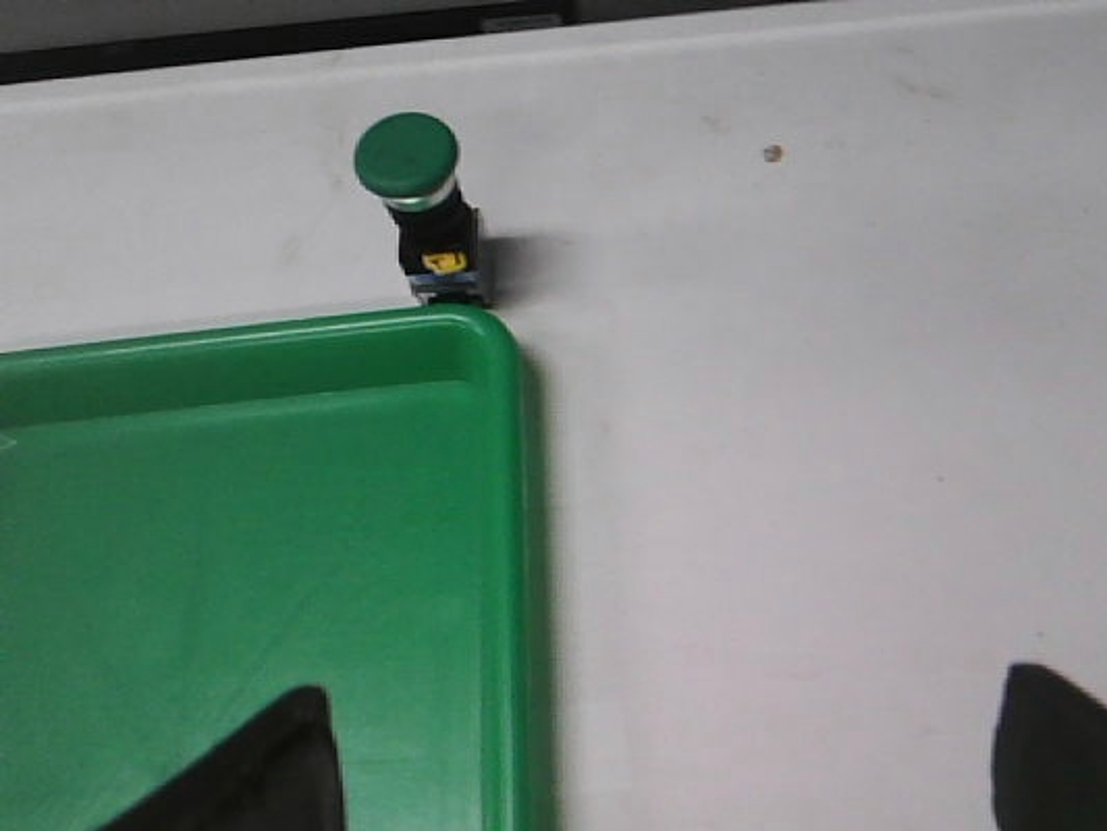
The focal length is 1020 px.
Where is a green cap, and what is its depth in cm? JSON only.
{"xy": [408, 150], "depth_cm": 36.5}
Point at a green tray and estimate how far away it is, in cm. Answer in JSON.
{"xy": [246, 514], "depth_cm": 39.0}
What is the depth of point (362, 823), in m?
0.34
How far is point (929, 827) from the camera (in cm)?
32.8
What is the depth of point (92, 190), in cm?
47.0
